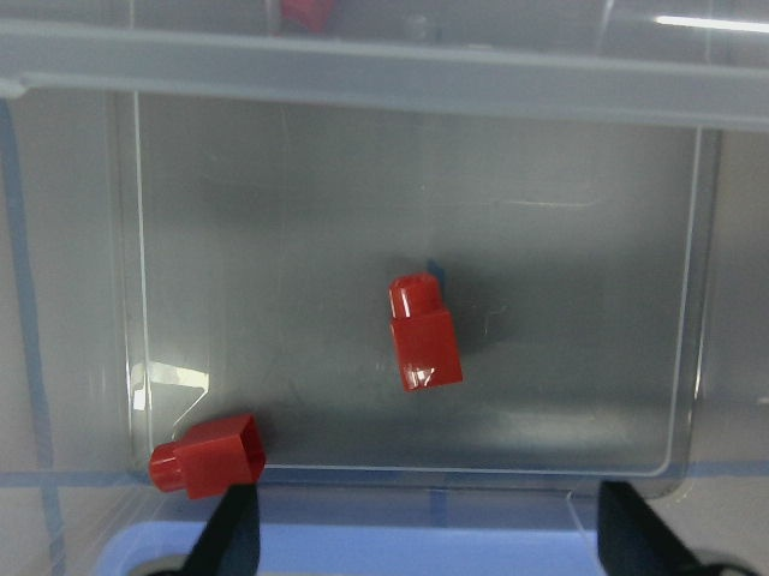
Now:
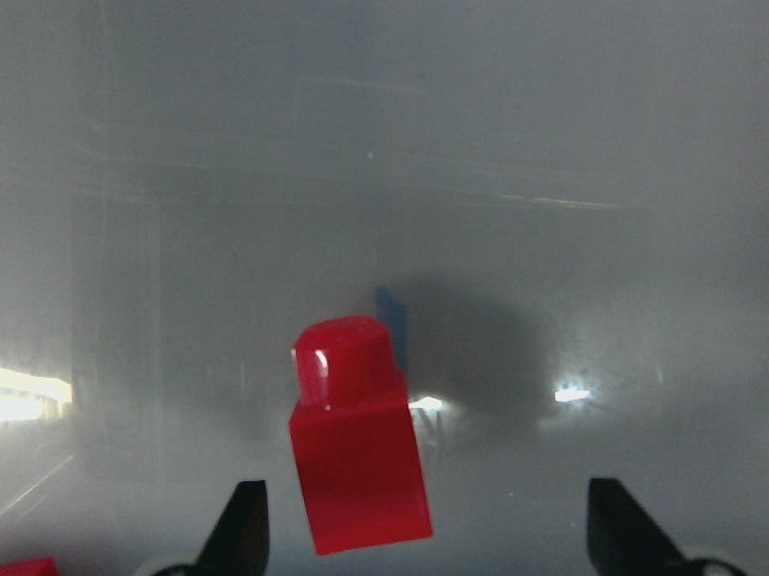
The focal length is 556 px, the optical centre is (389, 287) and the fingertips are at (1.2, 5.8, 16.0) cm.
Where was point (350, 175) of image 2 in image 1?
[412, 199]
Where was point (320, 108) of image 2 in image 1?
[395, 163]
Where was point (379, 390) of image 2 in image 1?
[434, 307]
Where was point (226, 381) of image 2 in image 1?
[347, 312]
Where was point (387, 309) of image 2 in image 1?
[434, 270]
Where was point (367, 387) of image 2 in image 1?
[428, 306]
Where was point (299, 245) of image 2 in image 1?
[384, 237]
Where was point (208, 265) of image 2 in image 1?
[334, 249]
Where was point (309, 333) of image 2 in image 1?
[397, 280]
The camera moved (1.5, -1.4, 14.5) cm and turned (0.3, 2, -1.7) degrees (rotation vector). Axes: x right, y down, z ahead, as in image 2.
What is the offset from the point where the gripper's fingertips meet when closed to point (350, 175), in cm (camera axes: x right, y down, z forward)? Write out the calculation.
In image 1: (412, 199)
Lens distortion: small
Without the rotation = (412, 199) rotated by (-0.3, -2, 1.7) degrees = (395, 202)
Shift in x = 395 - 350 = 45 px
Pixels from centre = 395 - 389 = 6 px
Depth = (focal length * move right - pixels from centre * move ahead) / shift = (556 * 1.5 - 6 * 14.5) / 45 = (834 - 87) / 45 = 747 / 45 = 16.6 cm
Right of the camera = (x - centre x) * depth / focal length = (350 - 389) * 16.6 / 556 = -1.2 cm
Down from the camera = (y - centre y) * depth / focal length = (175 - 287) * 16.6 / 556 = -3.3 cm
Offset = (right, down, depth) - fingertips = (-1.2, -3.3, 16.6) - (1.2, 5.8, 16.0) = (-2.4, -9.1, 0.6) cm
Would the fingertips close on that exact spot? no
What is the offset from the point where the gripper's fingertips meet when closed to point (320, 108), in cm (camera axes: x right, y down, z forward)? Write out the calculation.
In image 1: (395, 163)
Lens distortion: small
Without the rotation = (395, 163) rotated by (-0.3, -2, 1.7) degrees = (379, 166)
Shift in x = 379 - 320 = 59 px
Pixels from centre = 379 - 389 = -10 px
Depth = (focal length * move right - pixels from centre * move ahead) / shift = (556 * 1.5 - (-10) * 14.5) / 59 = (834 - (-145)) / 59 = 979 / 59 = 16.6 cm
Right of the camera = (x - centre x) * depth / focal length = (320 - 389) * 16.6 / 556 = -2.1 cm
Down from the camera = (y - centre y) * depth / focal length = (108 - 287) * 16.6 / 556 = -5.3 cm
Offset = (right, down, depth) - fingertips = (-2.1, -5.3, 16.6) - (1.2, 5.8, 16.0) = (-3.3, -11.1, 0.6) cm
Would the fingertips close on that exact spot? no
